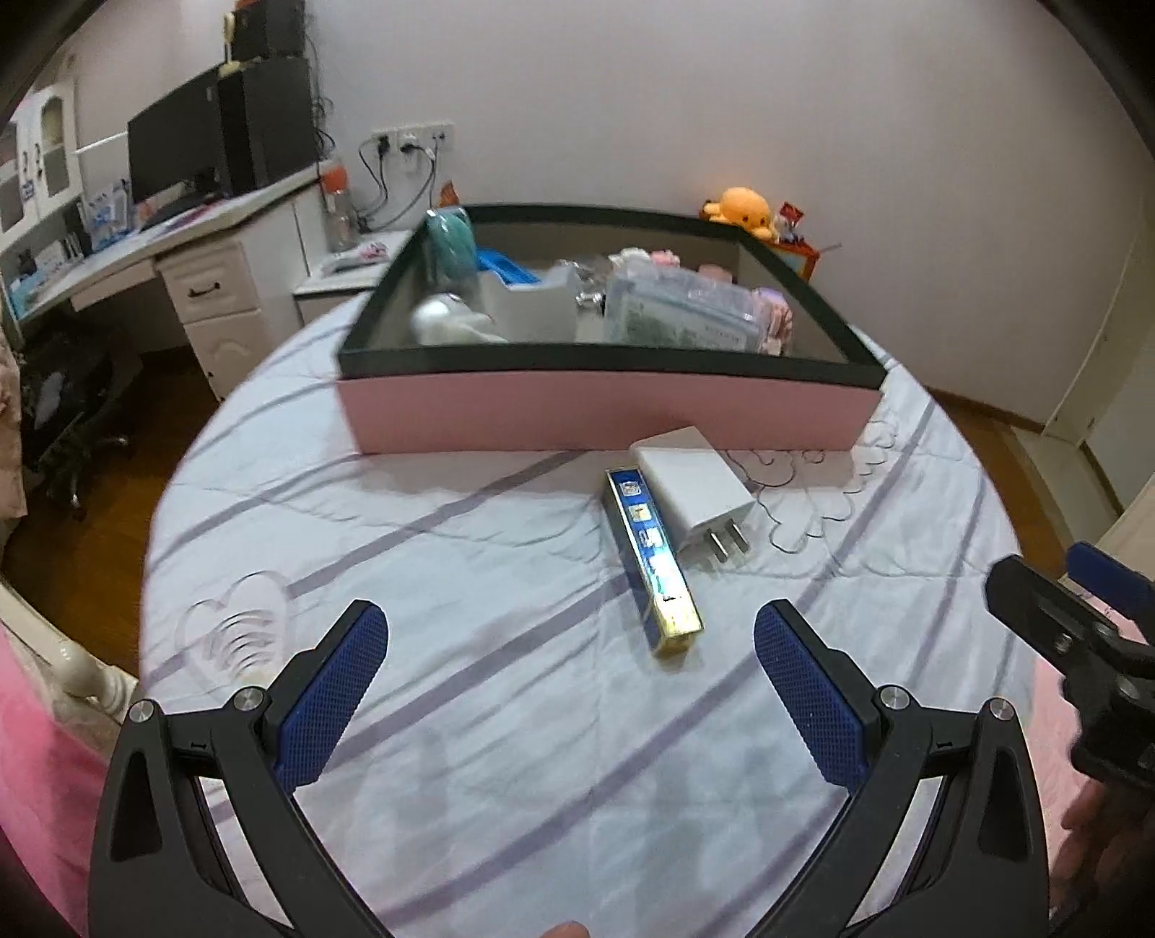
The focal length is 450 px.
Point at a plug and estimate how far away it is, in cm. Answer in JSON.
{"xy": [704, 503], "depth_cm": 17.5}
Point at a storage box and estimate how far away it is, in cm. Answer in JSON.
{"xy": [519, 395], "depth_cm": 18.8}
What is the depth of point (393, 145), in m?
0.94
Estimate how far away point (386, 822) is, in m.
0.10
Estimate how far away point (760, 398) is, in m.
0.20
